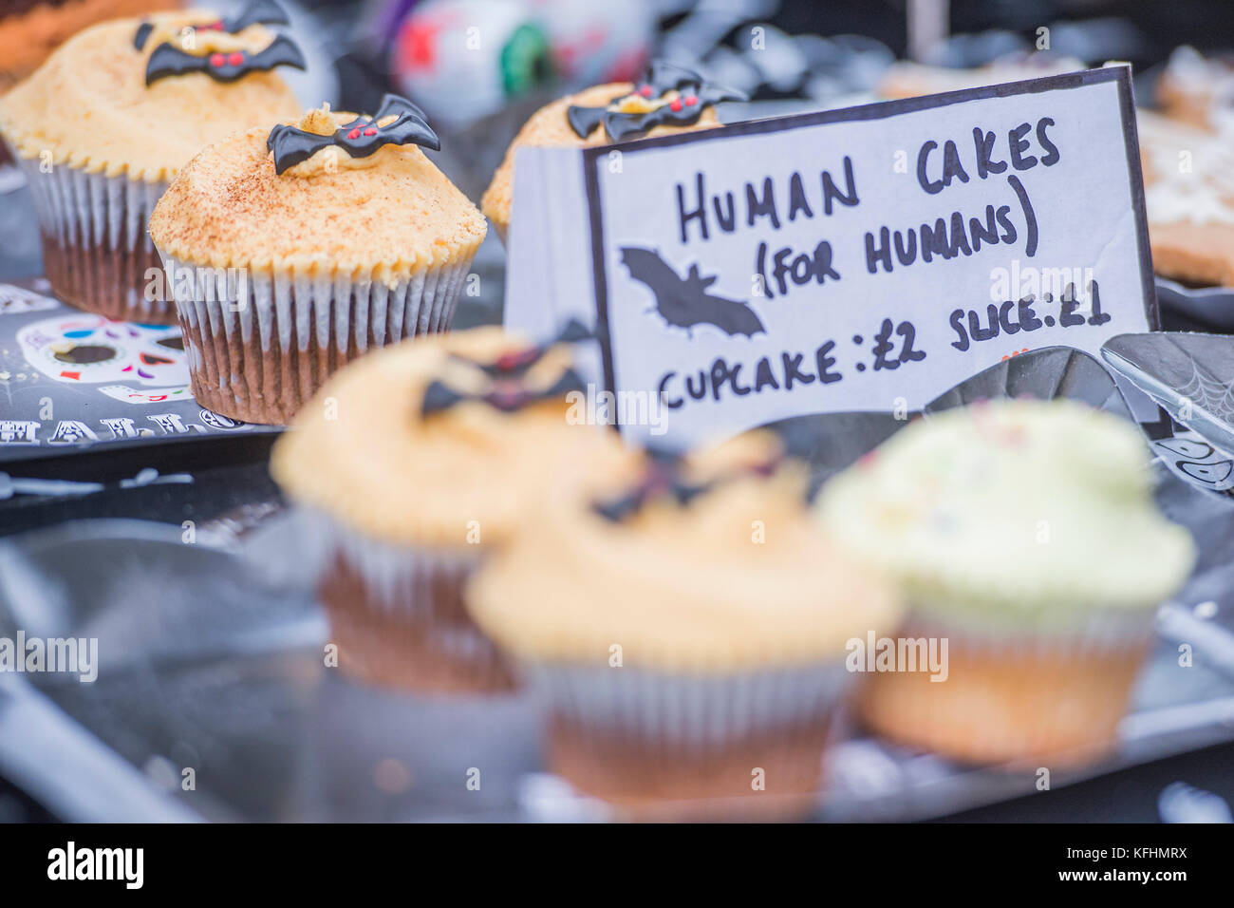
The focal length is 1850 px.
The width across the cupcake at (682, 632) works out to 64mm.
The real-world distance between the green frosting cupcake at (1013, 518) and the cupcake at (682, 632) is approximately 64mm.
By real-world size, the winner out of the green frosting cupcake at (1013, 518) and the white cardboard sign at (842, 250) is the white cardboard sign.
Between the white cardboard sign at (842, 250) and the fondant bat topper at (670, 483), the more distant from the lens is the white cardboard sign.
